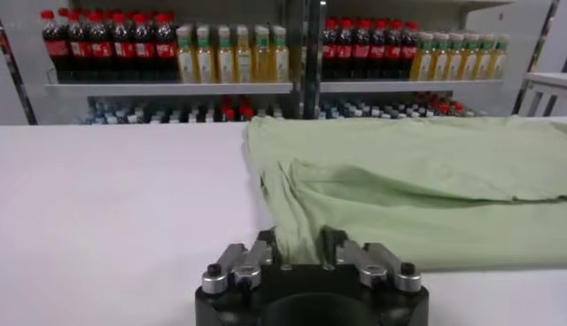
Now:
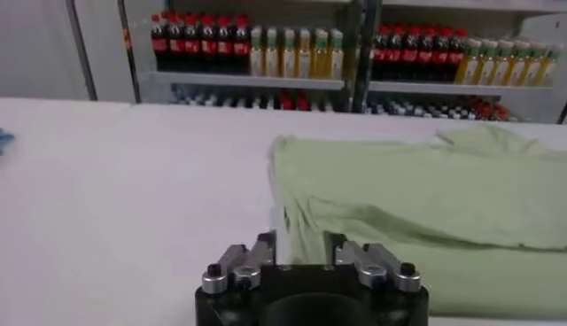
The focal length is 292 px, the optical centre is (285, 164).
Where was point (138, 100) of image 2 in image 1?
[33, 122]
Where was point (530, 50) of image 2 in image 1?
[479, 41]
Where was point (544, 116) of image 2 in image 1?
[498, 109]
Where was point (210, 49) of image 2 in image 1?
[126, 52]
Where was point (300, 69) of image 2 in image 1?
[241, 72]
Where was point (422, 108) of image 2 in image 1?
[378, 108]
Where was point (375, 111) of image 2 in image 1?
[329, 115]
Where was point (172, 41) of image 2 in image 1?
[73, 43]
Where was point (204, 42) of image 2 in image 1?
[117, 43]
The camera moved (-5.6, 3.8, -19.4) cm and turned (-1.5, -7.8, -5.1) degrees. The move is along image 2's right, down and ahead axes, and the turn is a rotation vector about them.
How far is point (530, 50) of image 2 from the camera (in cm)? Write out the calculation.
Match in image 1: (479, 41)
Lens distortion: small
Corrected for the turn = (479, 41) rotated by (1.5, 7.8, 5.1) degrees = (558, 39)
Shift in x = 558 - 530 = 28 px
Pixels from centre = 558 - 285 = 273 px
Depth = (focal length * move right - pixels from centre * move ahead) / shift = (292 * (-5.6) - 273 * (-19.4)) / 28 = (-1635.2 - (-5296.2)) / 28 = 3661 / 28 = 130.8 cm
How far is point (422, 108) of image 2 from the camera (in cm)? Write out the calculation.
Match in image 1: (378, 108)
Lens distortion: small
Corrected for the turn = (378, 108) rotated by (1.5, 7.8, 5.1) degrees = (430, 107)
Shift in x = 430 - 422 = 8 px, too small to triangulate
Estimated depth ~ 153.0 cm
